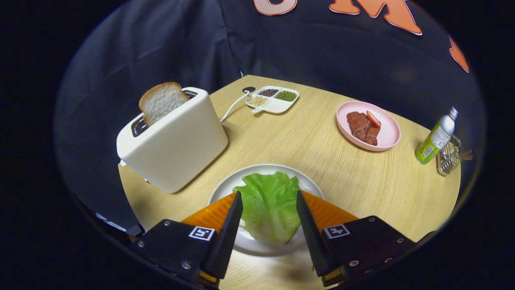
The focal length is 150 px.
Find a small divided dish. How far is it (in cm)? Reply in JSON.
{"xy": [276, 106], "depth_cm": 45.0}
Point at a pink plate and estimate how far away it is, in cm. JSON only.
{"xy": [388, 135], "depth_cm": 31.3}
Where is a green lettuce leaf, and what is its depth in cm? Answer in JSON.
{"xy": [270, 216], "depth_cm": 20.0}
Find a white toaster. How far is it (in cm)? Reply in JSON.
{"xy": [167, 150], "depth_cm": 20.7}
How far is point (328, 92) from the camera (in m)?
0.509
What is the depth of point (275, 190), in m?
0.240
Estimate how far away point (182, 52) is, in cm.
66.4
